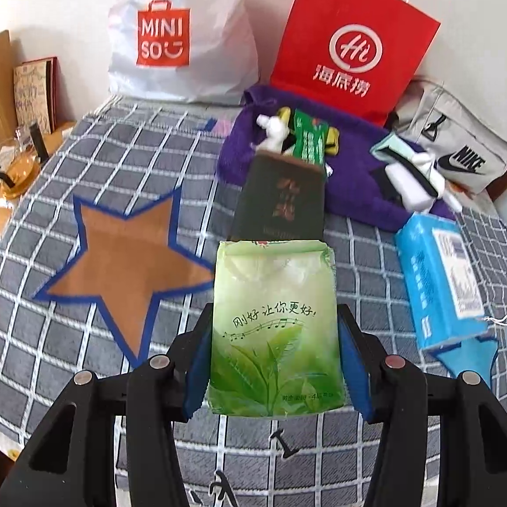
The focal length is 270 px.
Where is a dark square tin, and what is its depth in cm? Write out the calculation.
Position in the image: (281, 201)
Endpoints: (239, 195), (324, 197)
Apparent span = sqrt((324 - 239)**2 + (197 - 195)**2) = 85 px
True span ~ 8.1 cm
Depth = focal length * true span / apparent span = 270 * 8.1 / 85 = 25.7 cm
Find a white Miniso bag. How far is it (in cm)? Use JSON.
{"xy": [180, 34], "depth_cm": 25.4}
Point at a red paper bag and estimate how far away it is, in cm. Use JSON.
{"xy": [346, 47], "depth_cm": 33.2}
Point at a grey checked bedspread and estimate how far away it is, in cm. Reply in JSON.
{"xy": [62, 323], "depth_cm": 17.5}
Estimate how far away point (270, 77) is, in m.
0.406
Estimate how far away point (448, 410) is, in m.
0.060
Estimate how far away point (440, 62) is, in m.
0.409
